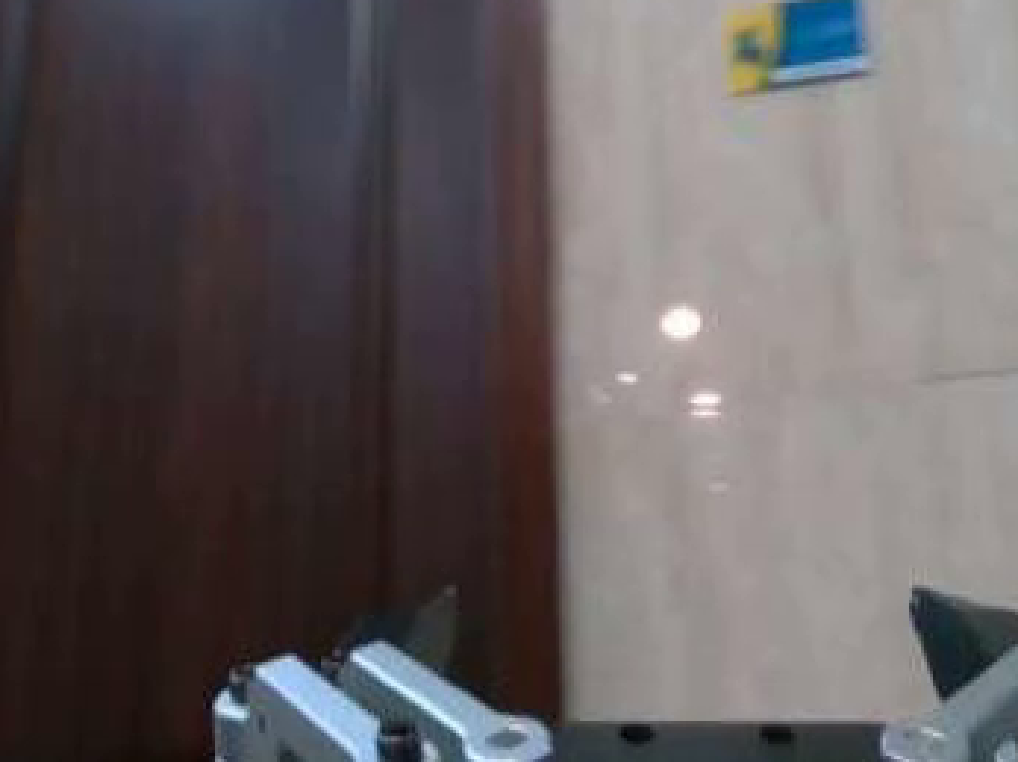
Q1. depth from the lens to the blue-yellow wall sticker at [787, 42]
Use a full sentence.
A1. From the lens, the blue-yellow wall sticker at [787, 42] is about 81.5 centimeters away.

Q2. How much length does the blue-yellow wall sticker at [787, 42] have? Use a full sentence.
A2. Judging from the image, the blue-yellow wall sticker at [787, 42] is about 11.3 centimeters long.

